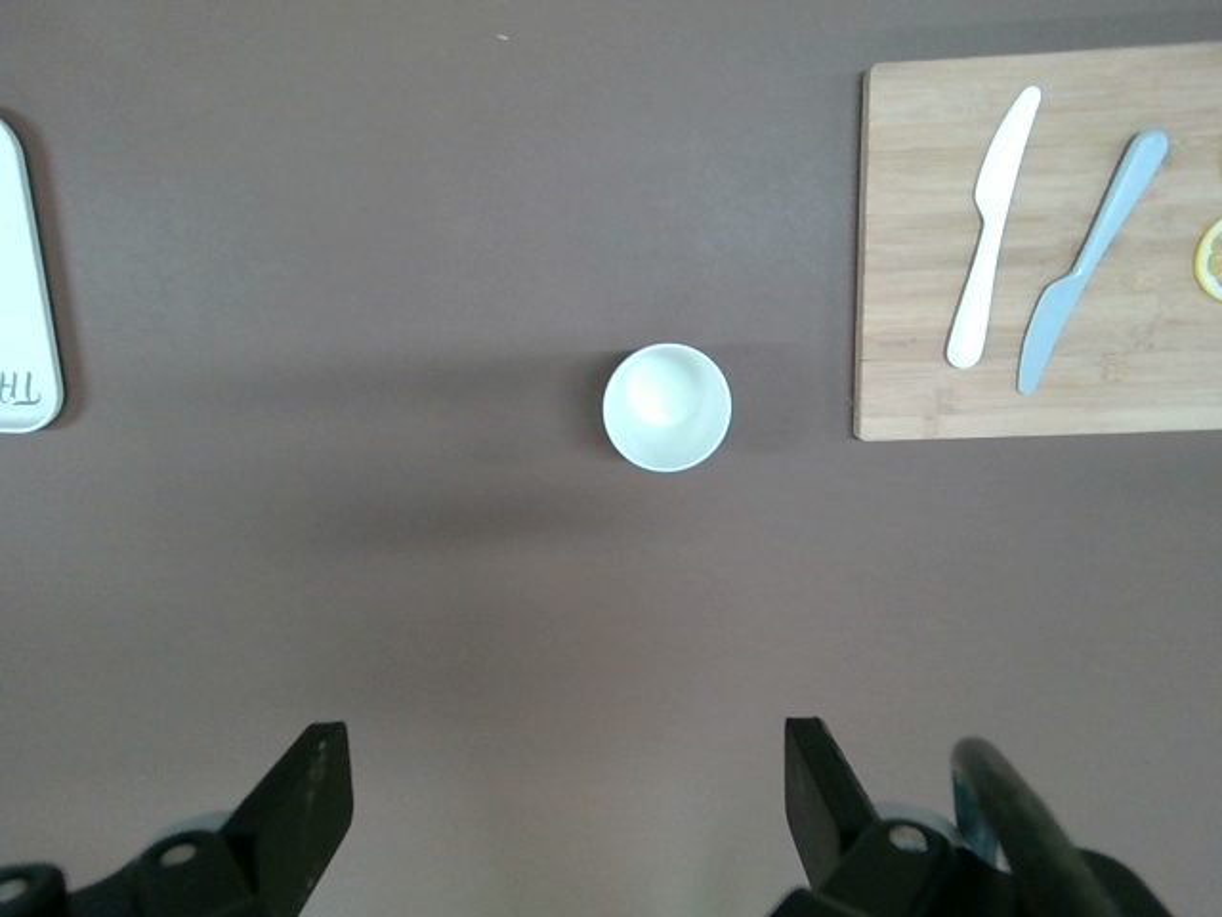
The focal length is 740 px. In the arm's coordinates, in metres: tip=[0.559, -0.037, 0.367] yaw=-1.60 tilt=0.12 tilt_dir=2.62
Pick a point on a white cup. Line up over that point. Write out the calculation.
White cup: at (669, 392)
Going straight down, the gripper lands at: (620, 451)
Offset right in the picture ~ 0.031 m
Offset up in the picture ~ 0.027 m
Picture right, in the arm's axes = (cos(yaw), sin(yaw)) = (cos(-1.60), sin(-1.60)) = (-0.029, -1.000)
Picture up, in the arm's axes = (-sin(yaw), cos(yaw)) = (1.000, -0.029)
Move = offset right * picture right + offset up * picture up = 0.031 * (-0.029, -1.000) + 0.027 * (1.000, -0.029) = (0.026, -0.032) m
Goal = tip + move = (0.559, -0.037) + (0.026, -0.032) = (0.585, -0.069) m
Distance to move = sqrt(0.026**2 + (-0.032)**2) = 0.041 m
Lined up already (within 0.02 m)? 0.041 >= 0.02, so no
